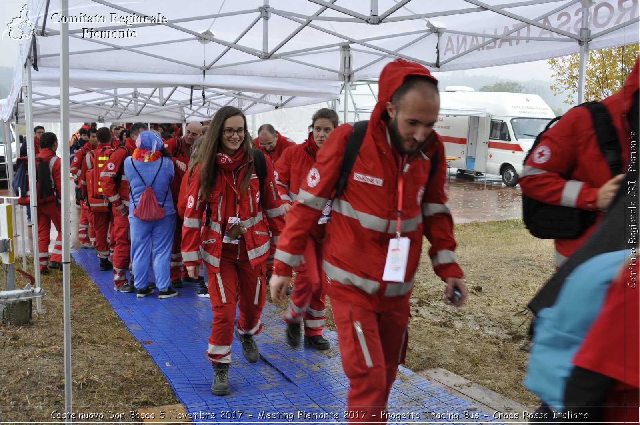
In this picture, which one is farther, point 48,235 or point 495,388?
point 48,235

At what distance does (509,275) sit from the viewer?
795 centimetres

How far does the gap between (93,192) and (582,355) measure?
26.7 ft

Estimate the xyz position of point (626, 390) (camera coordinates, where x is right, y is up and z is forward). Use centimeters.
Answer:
(72, -42, 125)

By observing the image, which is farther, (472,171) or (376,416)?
(472,171)

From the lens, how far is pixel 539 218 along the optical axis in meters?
2.87

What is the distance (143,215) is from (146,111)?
942 centimetres

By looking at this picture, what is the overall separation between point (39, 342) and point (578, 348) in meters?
5.24

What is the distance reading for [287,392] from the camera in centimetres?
410

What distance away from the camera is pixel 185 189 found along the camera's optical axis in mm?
4438

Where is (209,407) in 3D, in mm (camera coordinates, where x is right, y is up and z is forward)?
(-797, -1404, 3830)

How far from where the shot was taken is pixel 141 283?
6918 mm

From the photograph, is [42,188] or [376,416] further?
[42,188]

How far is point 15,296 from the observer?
5.48 m

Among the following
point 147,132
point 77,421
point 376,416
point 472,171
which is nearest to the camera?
point 376,416

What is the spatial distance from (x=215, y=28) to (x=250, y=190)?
412cm

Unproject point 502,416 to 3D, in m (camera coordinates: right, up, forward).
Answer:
(1.25, -1.40, 3.64)

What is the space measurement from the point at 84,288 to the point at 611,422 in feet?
23.8

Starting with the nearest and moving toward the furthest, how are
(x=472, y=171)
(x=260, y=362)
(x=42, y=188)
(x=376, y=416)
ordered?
(x=376, y=416) < (x=260, y=362) < (x=42, y=188) < (x=472, y=171)

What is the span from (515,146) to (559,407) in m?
21.1

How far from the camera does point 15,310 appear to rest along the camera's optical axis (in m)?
5.61

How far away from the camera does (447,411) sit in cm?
371

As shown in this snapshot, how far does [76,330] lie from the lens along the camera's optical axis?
557 cm
